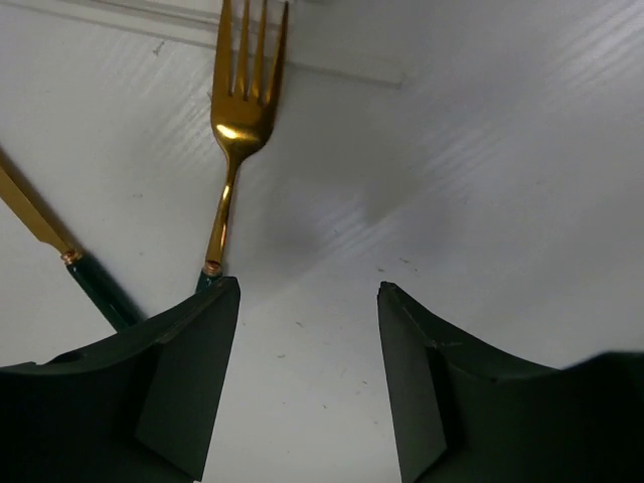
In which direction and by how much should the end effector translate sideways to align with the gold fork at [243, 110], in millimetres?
Left 23 mm
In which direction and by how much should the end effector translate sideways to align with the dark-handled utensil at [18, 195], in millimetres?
Left 122 mm
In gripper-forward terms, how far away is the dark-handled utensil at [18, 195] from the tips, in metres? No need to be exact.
Around 0.04 m
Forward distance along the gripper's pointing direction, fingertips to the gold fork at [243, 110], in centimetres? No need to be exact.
Around 5 cm
